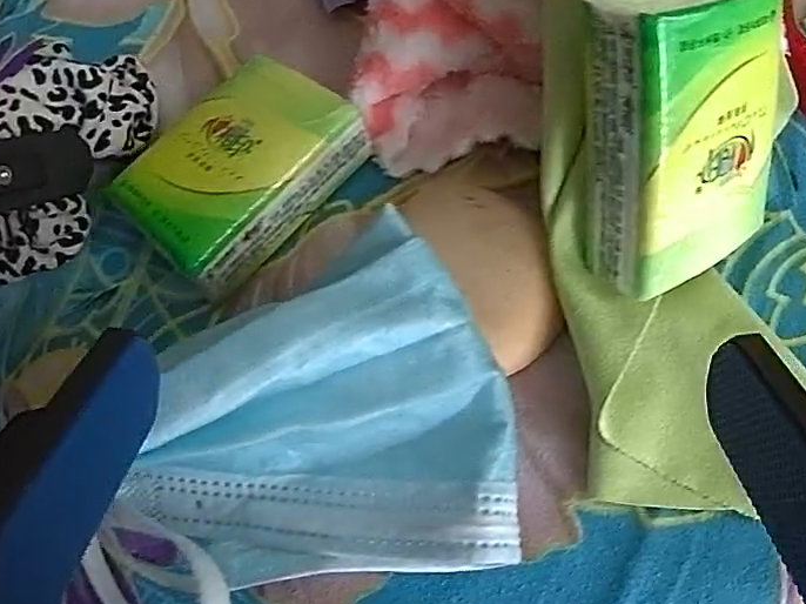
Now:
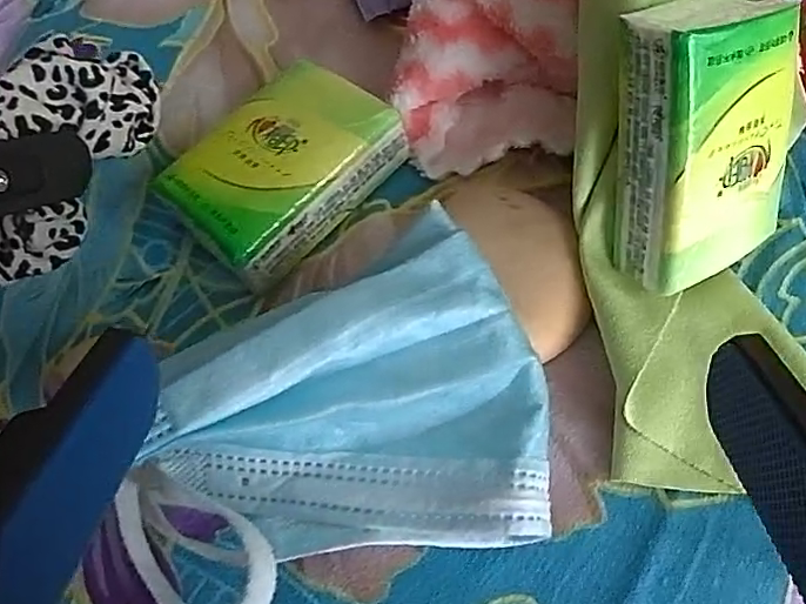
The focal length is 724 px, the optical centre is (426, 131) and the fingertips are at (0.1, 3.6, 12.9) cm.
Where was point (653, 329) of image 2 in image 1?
[630, 336]
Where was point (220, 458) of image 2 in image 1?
[171, 481]
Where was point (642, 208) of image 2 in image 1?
[614, 207]
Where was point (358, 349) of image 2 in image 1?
[306, 367]
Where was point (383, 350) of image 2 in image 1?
[333, 368]
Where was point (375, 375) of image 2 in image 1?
[325, 394]
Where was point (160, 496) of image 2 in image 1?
[113, 520]
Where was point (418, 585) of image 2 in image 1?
out of view
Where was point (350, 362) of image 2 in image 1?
[298, 381]
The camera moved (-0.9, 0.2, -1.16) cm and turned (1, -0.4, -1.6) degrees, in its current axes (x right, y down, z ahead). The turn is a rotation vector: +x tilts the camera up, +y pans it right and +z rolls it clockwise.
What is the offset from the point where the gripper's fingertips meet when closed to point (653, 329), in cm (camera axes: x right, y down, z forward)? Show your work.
Match in image 1: (630, 336)
Lens distortion: noticeable, but triangulation still works here
Without the rotation = (630, 336) rotated by (-1, 0.4, 1.6) degrees = (631, 356)
Disparity in y = 356 − 329 = 27 px
Pixels from centre = 356 − 131 = 225 px
Depth = (focal length × move down − pixels from centre × move ahead) ÷ disparity = (724 × 0.2 − 225 × (-1.16)) ÷ 27 = (144.8 − (-261)) ÷ 27 = 405.8 ÷ 27 = 15.0 cm
Right of the camera ≈ 5.0 cm
Down from the camera ≈ 4.4 cm
From the fingertips = (right, down, depth) − fingertips = (5.0, 4.4, 15.0) − (0.1, 3.6, 12.9) = (4.9, 0.8, 2.1) cm
Is that point where the fingertips would close? no
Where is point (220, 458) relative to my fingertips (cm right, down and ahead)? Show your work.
Match in image 1: (171, 481)
Lens distortion: too large to triangulate
Depth ≈ 14.2 cm
Right of the camera ≈ -4.5 cm
Down from the camera ≈ 7.2 cm
From the fingertips = (right, down, depth) − fingertips = (-4.5, 7.2, 14.2) − (0.1, 3.6, 12.9) = (-4.6, 3.6, 1.3) cm
Is that point where the fingertips would close? no
